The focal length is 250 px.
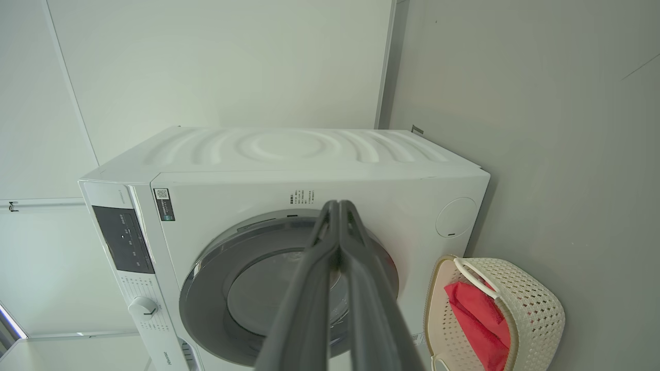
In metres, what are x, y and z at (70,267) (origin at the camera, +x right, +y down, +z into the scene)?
(-0.898, 0.287, 0.845)

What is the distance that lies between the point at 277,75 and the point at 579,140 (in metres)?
0.651

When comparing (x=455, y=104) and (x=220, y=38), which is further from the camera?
(x=220, y=38)

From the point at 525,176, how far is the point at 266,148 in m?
0.416

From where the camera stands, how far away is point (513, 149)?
38.8 cm

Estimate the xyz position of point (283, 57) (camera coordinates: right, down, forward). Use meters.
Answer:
(-0.119, -0.345, 0.682)

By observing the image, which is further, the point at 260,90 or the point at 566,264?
the point at 260,90

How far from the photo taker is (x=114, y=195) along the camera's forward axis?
31.9 centimetres

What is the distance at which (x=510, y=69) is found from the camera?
0.390 m

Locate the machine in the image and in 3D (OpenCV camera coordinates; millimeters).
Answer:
(289, 153), at (-64, -52, 424)

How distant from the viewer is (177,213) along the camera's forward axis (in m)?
0.336

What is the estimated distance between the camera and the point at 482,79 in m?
0.439

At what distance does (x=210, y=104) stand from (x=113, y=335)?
0.999 meters

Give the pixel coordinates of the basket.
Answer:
[536,315]

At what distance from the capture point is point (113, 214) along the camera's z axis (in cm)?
33.0

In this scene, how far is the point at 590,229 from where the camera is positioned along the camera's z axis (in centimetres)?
29.3

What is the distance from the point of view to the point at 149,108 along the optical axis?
2.220 ft

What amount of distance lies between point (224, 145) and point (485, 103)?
0.467 meters

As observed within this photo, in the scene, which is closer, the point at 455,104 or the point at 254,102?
the point at 455,104
